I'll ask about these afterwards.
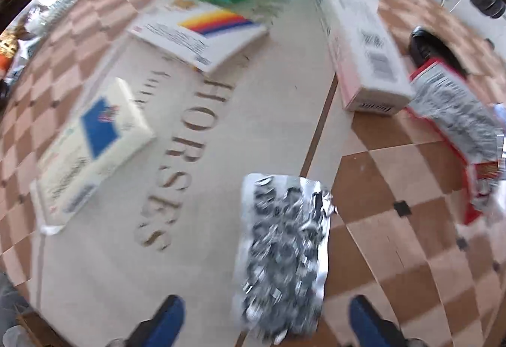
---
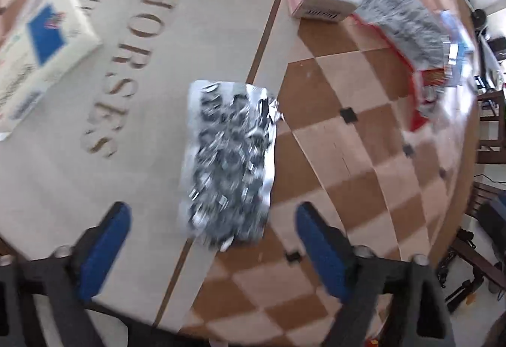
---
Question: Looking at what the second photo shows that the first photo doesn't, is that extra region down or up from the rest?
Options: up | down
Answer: down

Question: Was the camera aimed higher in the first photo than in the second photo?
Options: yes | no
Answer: yes

